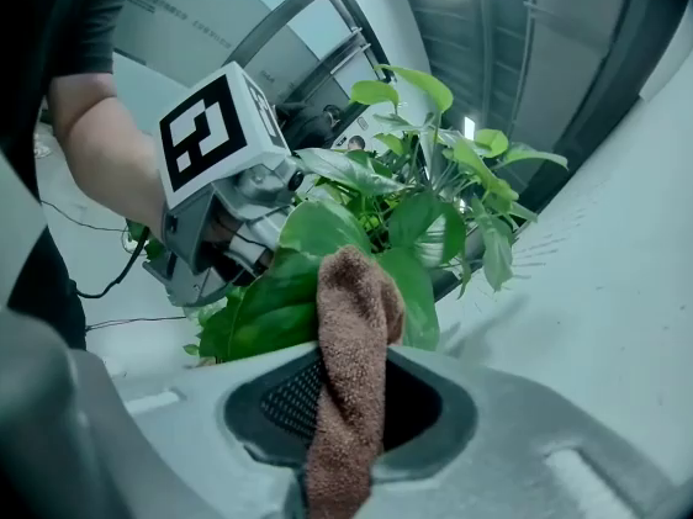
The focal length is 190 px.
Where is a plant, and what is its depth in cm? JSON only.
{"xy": [410, 213], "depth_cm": 26.0}
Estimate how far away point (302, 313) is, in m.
0.098
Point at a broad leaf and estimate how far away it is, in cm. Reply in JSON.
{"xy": [369, 93], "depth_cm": 34.2}
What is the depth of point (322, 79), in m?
1.795
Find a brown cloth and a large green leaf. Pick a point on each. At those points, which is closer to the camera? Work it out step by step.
Brown cloth: pixel (360, 303), depth ≈ 9.4 cm
Large green leaf: pixel (333, 165), depth ≈ 23.7 cm
Comparison: 9.4 < 23.7
Answer: brown cloth
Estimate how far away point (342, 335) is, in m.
0.085
